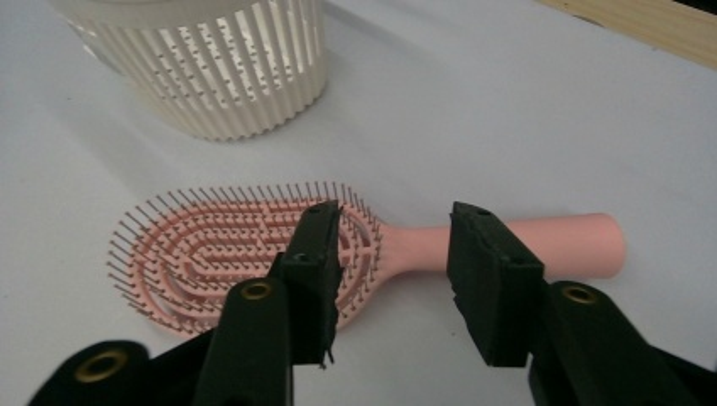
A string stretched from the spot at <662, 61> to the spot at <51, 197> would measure 39 centimetres.
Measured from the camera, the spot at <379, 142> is 22 centimetres away.
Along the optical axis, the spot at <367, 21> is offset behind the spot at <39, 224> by 7 centimetres.
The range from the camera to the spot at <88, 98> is 25 centimetres.
